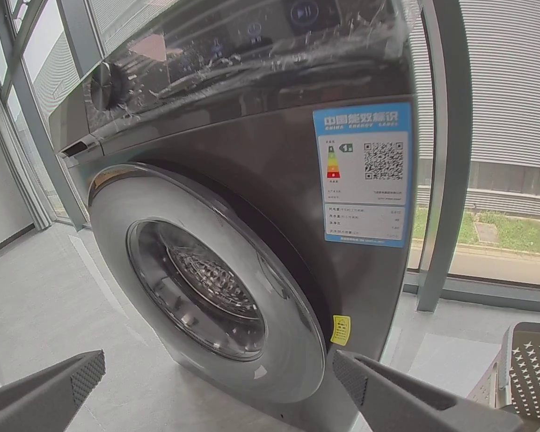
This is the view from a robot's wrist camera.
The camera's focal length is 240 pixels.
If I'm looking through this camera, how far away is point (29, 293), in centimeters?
Approximately 114.7 centimeters.

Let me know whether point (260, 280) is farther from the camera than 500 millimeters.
Nope

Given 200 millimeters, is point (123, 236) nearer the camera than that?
Nope

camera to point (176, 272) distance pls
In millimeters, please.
That's 514 millimeters.

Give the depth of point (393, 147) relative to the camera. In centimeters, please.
It's roughly 15.9 centimeters from the lens.

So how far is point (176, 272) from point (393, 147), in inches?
Somewhere around 19.4 inches.

